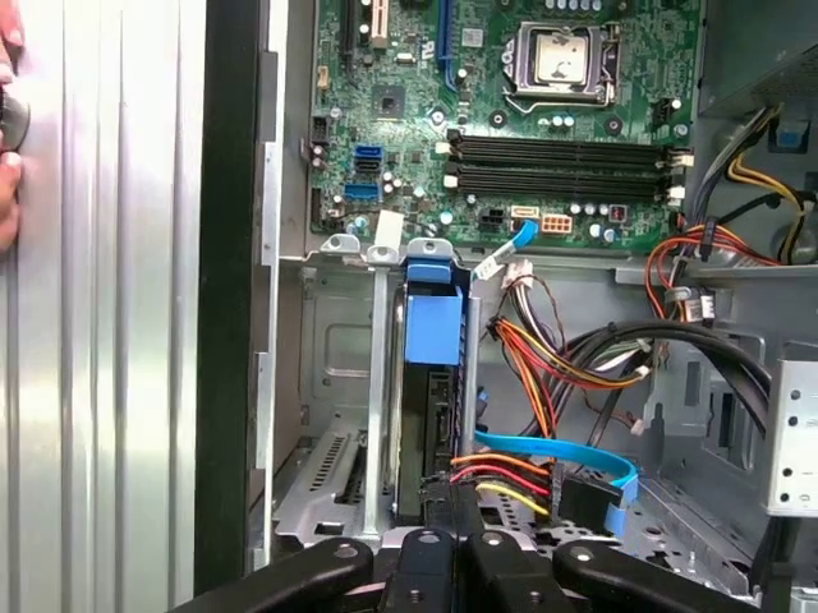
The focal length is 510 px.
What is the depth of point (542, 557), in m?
0.106
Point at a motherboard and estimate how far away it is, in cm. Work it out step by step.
Pixel: (476, 118)
Edge pixels: (313, 114), (690, 127)
Apparent size = sqrt((690 - 313)^2 + (127 - 114)^2) = 377 px
Physical size: about 24.4 cm
Depth = focal length * physical size / apparent size = 510 * 24.4 / 377 = 33.0 cm
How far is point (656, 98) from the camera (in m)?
0.324
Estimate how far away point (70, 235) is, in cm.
35.4
